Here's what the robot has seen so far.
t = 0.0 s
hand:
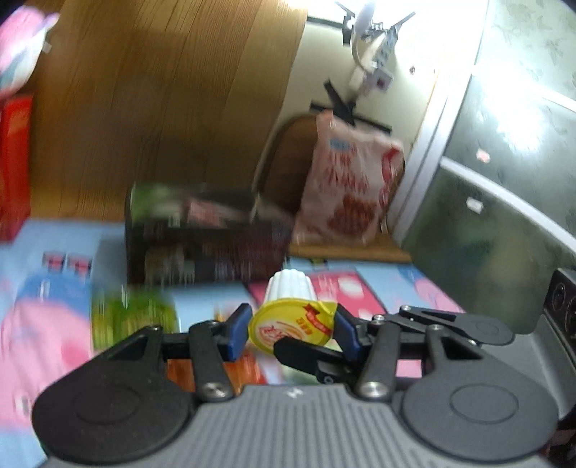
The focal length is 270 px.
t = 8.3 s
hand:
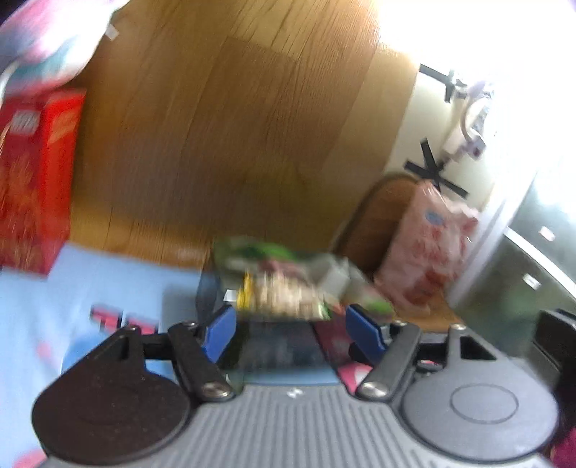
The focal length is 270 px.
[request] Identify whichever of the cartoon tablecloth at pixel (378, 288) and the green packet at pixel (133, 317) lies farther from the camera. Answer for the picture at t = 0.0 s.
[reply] That's the cartoon tablecloth.
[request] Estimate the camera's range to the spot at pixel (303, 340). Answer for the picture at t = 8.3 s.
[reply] About 23.9 centimetres from the camera.
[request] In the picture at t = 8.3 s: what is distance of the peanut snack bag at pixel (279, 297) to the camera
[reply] Its depth is about 23.3 centimetres.
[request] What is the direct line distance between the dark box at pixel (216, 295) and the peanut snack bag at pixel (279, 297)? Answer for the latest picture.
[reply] I'd say 5.6 centimetres.
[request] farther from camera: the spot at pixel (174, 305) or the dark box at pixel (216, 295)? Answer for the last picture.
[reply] I think the spot at pixel (174, 305).
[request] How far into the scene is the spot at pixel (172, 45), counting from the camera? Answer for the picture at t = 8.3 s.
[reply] The spot at pixel (172, 45) sits about 21.2 centimetres away.
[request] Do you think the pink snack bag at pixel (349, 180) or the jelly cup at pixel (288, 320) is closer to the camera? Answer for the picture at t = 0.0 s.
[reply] The jelly cup is closer to the camera.
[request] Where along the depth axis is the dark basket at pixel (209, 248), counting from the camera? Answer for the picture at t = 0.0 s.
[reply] 28.1 centimetres.
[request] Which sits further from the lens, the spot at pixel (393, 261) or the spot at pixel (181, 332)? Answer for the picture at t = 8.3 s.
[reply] Farther: the spot at pixel (393, 261)
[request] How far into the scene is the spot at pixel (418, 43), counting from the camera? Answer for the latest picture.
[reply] Close to 28.0 centimetres.
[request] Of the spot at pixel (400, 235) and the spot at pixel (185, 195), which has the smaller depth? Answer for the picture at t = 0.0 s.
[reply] The spot at pixel (185, 195) is in front.
